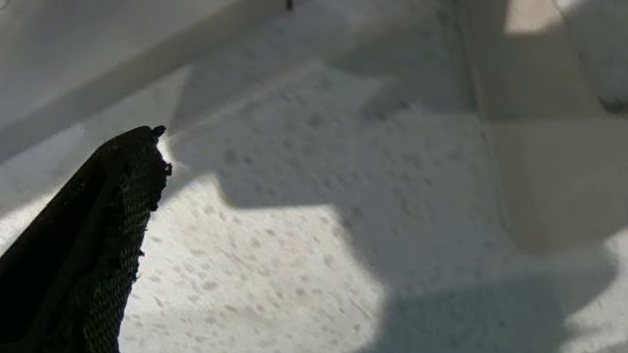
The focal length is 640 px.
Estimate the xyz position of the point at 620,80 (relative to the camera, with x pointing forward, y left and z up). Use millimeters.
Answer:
(159, -79, 24)

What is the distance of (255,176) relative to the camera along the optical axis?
192mm

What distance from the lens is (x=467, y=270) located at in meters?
0.219

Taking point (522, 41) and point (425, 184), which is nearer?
point (522, 41)

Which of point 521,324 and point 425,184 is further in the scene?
point 521,324

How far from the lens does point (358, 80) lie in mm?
172

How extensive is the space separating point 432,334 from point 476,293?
1.03 inches

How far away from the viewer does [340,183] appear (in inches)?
7.64

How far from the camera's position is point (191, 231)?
0.670ft

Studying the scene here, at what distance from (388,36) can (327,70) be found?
0.061ft

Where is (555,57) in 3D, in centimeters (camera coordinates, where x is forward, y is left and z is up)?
(15.7, -6.1, 3.0)

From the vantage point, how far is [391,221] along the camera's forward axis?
8.05 inches

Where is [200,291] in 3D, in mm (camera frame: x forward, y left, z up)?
(221, 39, -39)

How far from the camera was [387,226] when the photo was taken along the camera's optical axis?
0.206 metres

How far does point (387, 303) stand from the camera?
0.228 metres

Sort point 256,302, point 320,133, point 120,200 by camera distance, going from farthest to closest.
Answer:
point 256,302 → point 320,133 → point 120,200

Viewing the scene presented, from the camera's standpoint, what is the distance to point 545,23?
151 millimetres

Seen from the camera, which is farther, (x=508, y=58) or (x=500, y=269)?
(x=500, y=269)

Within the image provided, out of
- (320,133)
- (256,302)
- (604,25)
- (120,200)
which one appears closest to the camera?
(120,200)

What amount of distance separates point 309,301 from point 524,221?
0.261 ft

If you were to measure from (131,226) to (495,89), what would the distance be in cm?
10.3

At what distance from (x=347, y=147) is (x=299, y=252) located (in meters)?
0.045

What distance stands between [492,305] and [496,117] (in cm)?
8.7
